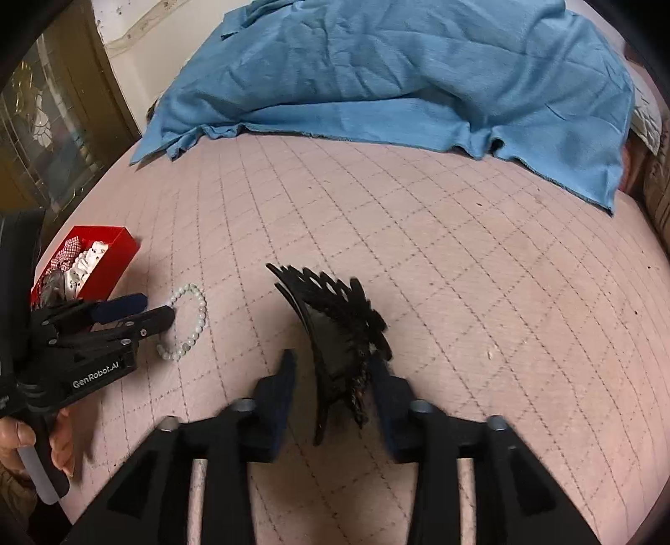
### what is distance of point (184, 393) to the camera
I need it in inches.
5.8 in

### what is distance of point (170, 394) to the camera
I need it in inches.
5.8 in

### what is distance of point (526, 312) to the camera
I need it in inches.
5.7 in

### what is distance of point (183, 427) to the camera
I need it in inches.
2.5 in

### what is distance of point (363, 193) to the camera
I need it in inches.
9.2 in

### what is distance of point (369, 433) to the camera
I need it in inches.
4.9 in

